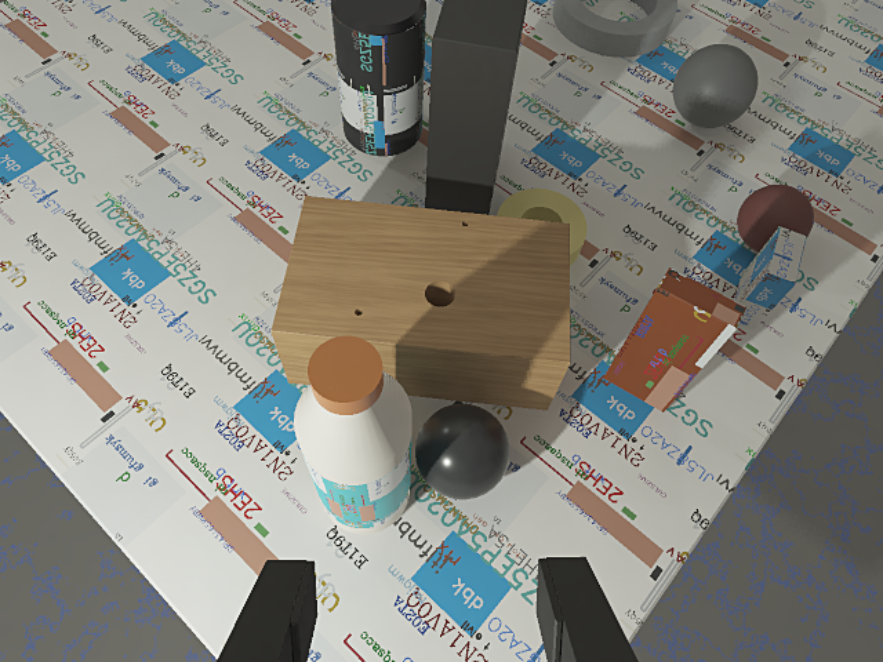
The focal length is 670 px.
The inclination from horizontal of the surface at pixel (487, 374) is 90°.
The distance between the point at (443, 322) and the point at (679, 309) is 5.2 in.
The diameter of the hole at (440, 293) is 0.7 in.
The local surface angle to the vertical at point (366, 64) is 0°.
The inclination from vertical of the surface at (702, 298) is 90°.
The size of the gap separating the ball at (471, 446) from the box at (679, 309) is 3.6 in.
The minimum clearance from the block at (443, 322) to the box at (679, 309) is 1.5 in.
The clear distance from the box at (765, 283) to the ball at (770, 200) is 0.5 in.
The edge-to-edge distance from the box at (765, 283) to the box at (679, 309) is 3.1 in.
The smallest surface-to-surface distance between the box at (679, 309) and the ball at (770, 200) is 5.4 in.
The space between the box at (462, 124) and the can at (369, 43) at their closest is 0.8 in.
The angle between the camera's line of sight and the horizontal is 60°.
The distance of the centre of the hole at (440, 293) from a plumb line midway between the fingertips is 7.9 in.
